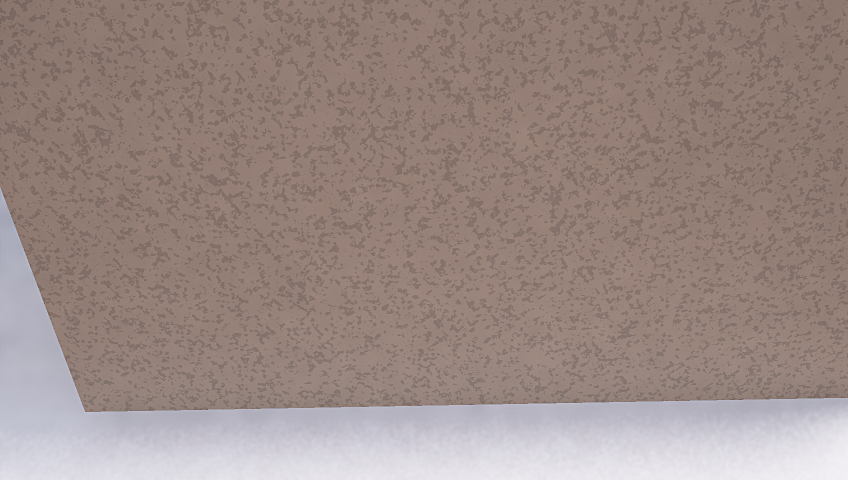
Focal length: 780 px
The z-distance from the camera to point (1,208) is 55.0 cm.
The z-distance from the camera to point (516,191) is 31.5 cm.
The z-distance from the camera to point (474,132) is 30.0 cm.
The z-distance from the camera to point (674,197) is 31.6 cm.
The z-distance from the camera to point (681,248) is 33.0 cm.
